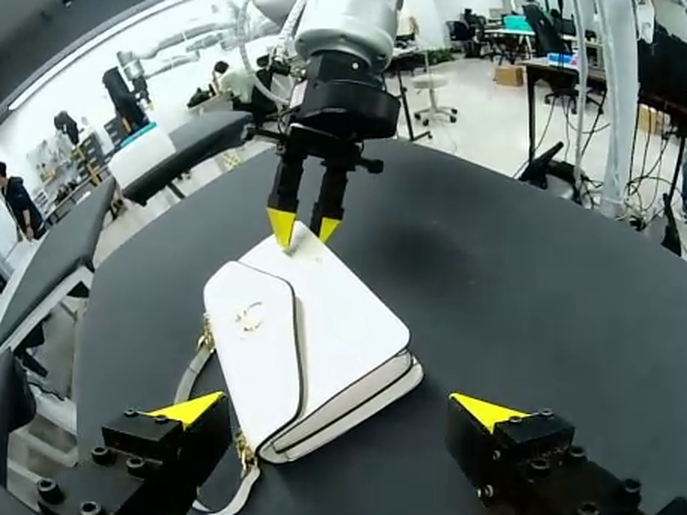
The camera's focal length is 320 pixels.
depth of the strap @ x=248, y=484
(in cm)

The strap @ x=248, y=484 sits about 19.6 cm away.

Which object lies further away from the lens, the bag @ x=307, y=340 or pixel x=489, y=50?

Pixel x=489, y=50 is deeper.

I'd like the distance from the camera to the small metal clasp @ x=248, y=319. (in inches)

Roughly 10.0 in.

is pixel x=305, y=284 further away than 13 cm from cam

yes

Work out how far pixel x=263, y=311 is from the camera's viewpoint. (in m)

I'd estimate 0.251 m.

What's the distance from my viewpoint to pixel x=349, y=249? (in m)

I'd say 0.381 m.

